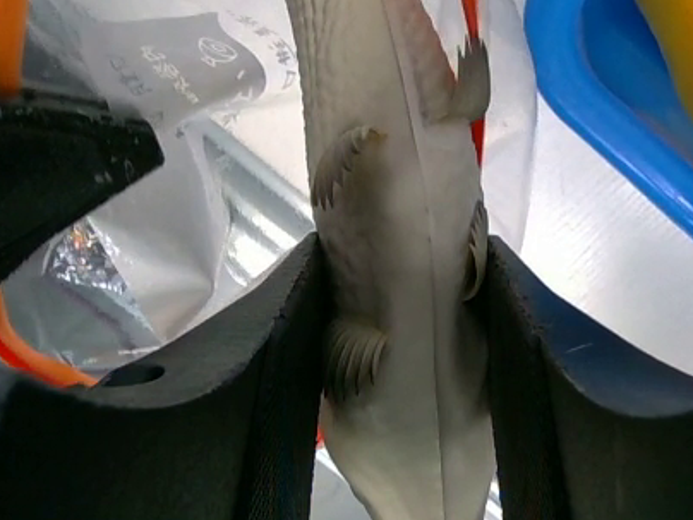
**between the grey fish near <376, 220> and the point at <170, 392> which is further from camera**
The grey fish near <376, 220> is farther.

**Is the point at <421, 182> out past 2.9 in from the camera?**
Yes.

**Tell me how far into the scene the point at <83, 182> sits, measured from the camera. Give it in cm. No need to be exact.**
Somewhere near 14 cm.

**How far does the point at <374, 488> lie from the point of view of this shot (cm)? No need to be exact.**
It's 13 cm away.

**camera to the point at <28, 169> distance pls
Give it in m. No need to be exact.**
0.13 m.

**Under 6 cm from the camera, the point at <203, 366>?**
No.

